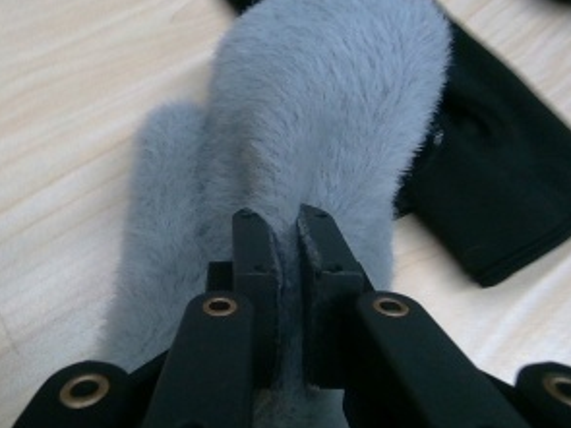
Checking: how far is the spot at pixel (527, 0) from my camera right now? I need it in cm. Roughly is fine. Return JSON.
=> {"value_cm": 25}
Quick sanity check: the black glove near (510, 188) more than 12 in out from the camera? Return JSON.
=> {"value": false}
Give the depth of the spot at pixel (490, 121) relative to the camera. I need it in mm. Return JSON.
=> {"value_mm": 183}
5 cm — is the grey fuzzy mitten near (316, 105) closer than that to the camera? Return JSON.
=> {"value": false}
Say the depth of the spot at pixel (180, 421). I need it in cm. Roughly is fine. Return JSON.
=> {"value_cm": 5}
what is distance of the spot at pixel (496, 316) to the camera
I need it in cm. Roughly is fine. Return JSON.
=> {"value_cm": 16}
